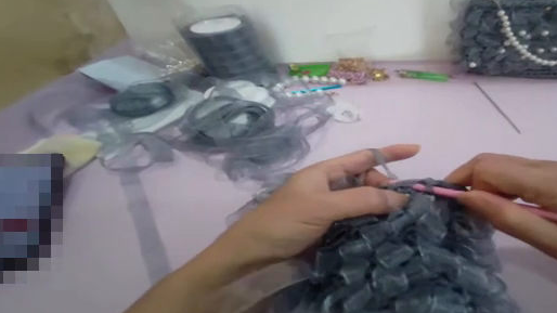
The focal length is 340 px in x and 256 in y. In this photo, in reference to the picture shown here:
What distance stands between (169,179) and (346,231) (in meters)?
0.276

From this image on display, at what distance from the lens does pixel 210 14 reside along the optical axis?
1.738ft

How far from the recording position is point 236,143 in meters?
0.418

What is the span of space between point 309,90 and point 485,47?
0.875ft

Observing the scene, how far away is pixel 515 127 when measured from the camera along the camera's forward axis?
34.5 centimetres

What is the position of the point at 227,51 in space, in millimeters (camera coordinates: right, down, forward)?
(-71, -200, 509)

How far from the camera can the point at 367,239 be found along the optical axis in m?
0.181

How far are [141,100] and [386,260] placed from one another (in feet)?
1.602

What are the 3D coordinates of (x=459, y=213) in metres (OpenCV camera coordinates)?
(0.109, 0.048, 0.190)

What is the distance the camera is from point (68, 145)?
51.4 centimetres

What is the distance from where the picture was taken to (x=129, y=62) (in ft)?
2.107

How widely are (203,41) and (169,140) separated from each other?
18.6 centimetres

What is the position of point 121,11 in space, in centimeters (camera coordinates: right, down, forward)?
(-23.4, -29.8, 58.5)

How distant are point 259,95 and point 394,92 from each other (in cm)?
19.0

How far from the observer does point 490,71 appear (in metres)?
0.416

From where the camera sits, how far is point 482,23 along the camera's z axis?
37.5 centimetres

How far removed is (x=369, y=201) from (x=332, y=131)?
0.245 metres

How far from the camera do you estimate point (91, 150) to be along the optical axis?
509mm
